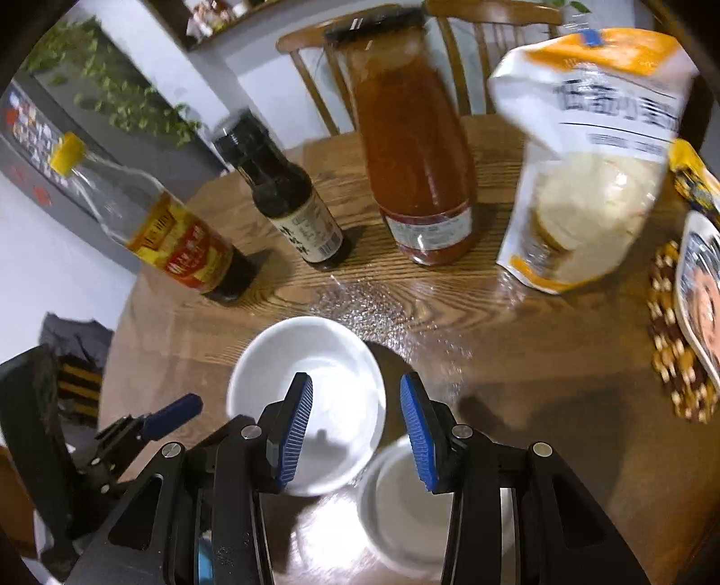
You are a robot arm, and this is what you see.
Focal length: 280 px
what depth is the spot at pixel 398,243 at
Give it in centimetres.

19.9 centimetres

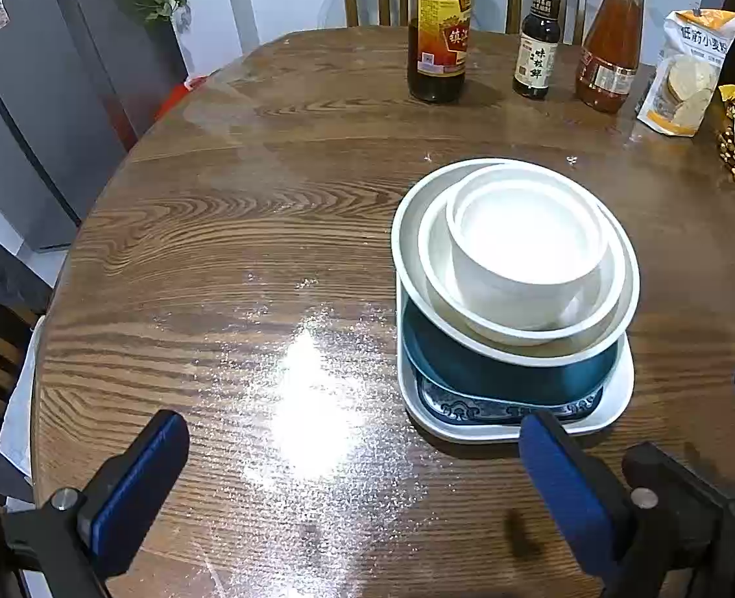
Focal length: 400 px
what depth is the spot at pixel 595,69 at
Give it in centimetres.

35.2 centimetres

